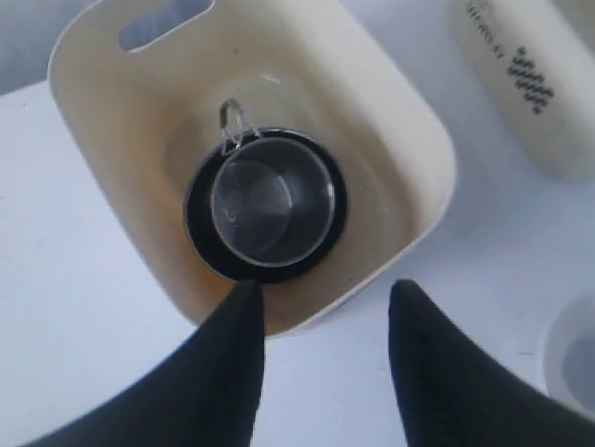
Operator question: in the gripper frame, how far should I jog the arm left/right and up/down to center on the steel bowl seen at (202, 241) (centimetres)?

left by 9.1 cm; down by 10.2 cm

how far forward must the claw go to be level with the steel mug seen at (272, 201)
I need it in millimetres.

about 291 mm

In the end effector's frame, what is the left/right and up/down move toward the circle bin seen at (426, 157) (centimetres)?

right by 6.7 cm; down by 2.4 cm

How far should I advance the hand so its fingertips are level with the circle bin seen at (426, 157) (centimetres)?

about 20.3 cm

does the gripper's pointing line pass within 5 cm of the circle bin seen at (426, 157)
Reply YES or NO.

NO

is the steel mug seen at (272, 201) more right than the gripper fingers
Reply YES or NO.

NO

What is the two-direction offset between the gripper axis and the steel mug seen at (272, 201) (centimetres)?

left by 4.2 cm; down by 9.1 cm

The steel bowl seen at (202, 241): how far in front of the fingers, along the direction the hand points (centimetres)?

about 23.7 cm

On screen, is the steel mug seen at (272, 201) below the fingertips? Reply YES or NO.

NO

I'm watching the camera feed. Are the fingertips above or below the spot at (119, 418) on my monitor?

above

